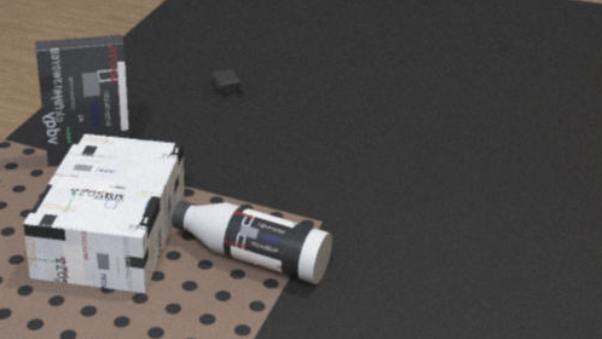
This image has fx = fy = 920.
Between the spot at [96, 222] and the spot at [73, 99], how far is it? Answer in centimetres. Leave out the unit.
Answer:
21.3
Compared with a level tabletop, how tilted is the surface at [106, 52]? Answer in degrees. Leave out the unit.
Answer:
90
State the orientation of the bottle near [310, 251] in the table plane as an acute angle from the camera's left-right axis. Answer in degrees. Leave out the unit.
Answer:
23
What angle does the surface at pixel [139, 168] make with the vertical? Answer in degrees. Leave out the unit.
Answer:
90
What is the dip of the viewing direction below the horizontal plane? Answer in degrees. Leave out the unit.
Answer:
33
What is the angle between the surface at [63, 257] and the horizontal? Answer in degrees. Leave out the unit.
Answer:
90
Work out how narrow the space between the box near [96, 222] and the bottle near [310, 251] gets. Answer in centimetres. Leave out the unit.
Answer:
0.7
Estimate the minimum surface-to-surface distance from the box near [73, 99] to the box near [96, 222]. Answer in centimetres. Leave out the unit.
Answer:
4.4
